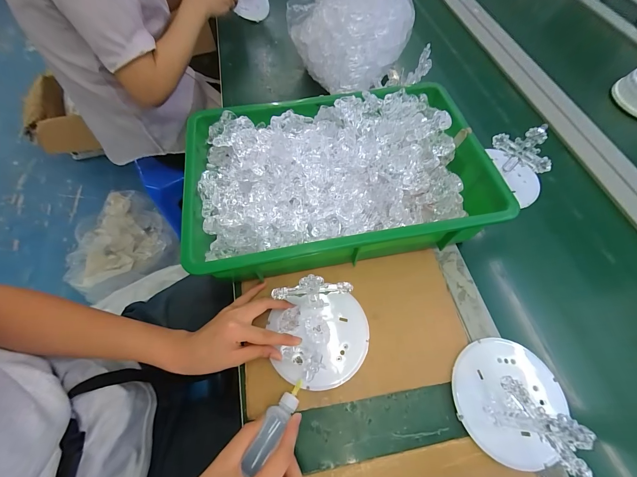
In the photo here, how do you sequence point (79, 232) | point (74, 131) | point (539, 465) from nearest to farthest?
point (539, 465) → point (79, 232) → point (74, 131)

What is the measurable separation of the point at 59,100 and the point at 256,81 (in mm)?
1487

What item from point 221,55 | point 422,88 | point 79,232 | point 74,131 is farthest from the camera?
point 74,131

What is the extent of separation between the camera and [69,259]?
40.19 inches

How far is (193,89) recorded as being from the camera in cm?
76.6

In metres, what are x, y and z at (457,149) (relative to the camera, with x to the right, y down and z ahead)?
(0.210, -0.134, 0.412)

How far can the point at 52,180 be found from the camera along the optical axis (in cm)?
150.6

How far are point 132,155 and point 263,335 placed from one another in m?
0.712

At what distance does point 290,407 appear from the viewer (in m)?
0.305

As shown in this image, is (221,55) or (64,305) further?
(221,55)

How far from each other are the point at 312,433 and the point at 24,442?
10.09 inches

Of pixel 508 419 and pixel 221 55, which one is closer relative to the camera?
pixel 508 419

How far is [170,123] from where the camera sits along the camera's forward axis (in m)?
0.685

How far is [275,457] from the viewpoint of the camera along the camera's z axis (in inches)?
9.96

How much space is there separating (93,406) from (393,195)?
0.471m

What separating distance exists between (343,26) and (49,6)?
1.618ft

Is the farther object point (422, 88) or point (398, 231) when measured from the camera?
point (422, 88)

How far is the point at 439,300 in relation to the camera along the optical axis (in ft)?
1.245

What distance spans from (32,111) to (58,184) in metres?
0.379

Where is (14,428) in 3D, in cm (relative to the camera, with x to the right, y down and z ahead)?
(-24.6, 15.4, 22.1)

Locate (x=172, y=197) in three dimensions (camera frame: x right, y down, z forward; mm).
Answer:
(-490, -138, 915)

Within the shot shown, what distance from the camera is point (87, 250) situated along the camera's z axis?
1.042 m

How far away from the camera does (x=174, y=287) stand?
0.544 meters
